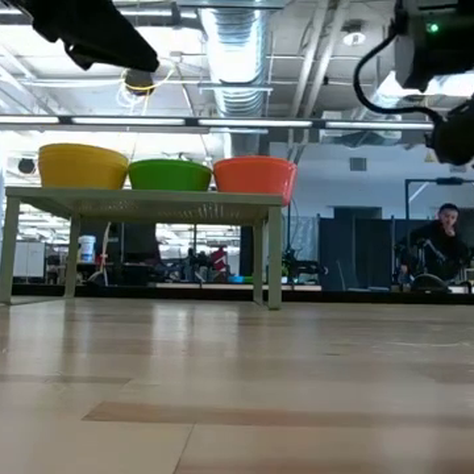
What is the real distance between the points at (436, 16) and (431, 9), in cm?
1.4
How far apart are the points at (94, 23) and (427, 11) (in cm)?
28.3
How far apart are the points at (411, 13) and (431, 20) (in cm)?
1.8
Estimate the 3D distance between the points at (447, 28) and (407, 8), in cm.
4.5
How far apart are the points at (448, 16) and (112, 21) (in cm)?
28.3
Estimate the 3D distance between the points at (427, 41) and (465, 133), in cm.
9.5
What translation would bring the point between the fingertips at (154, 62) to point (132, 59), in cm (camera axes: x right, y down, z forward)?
-2.1, -0.5, 0.8
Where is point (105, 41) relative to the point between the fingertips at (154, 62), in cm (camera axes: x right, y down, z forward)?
-3.3, -0.6, -2.6
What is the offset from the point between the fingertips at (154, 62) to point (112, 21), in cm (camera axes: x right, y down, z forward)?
-2.8, -2.1, -2.7
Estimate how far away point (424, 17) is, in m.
0.372
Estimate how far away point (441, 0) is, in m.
0.391
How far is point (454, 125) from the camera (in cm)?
34.5
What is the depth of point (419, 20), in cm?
37.1
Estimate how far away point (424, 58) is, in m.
0.378
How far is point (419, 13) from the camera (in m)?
0.375
